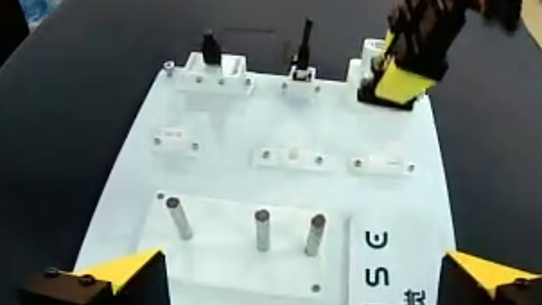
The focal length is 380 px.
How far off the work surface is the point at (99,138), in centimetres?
0.0 cm
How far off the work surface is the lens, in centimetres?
22.9 cm
